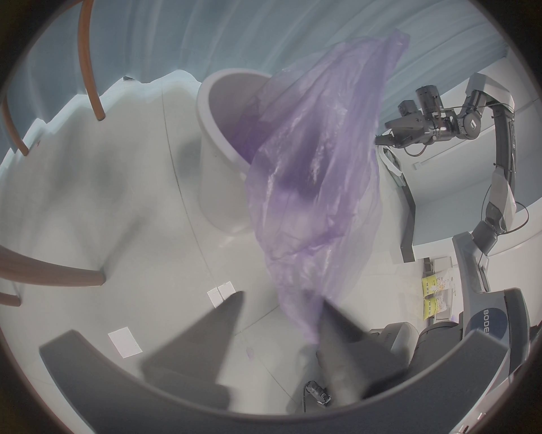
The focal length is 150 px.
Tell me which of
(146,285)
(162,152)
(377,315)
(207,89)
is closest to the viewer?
(207,89)

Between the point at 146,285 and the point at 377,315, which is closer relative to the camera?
the point at 146,285

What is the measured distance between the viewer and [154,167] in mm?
271

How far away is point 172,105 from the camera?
0.324 m

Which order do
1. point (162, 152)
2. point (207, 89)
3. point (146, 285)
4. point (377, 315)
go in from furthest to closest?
point (377, 315)
point (162, 152)
point (146, 285)
point (207, 89)

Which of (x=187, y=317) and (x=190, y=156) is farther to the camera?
(x=190, y=156)

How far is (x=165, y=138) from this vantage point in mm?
297

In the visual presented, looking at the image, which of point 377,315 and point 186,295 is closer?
point 186,295

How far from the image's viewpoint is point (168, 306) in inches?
8.71

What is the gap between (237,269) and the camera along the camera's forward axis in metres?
0.311

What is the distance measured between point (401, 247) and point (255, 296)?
3.886 ft

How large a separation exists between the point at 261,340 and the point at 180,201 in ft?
1.187

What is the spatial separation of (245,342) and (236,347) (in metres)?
0.023

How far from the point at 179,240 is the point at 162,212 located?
7.1 centimetres

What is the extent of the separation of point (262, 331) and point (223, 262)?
0.603 ft

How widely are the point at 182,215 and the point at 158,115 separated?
0.315 meters

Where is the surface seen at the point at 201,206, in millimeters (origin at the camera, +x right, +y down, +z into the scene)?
(-154, -24, 303)

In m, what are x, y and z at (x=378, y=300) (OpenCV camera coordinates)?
(0.527, 0.405, 0.556)

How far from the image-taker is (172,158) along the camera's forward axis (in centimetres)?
29.8

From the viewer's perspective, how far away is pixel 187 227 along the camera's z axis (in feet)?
0.927

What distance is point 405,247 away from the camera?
2.812 ft

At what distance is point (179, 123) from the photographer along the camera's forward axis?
325 mm

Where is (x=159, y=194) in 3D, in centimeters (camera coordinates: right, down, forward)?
(-24.2, -5.0, 26.6)
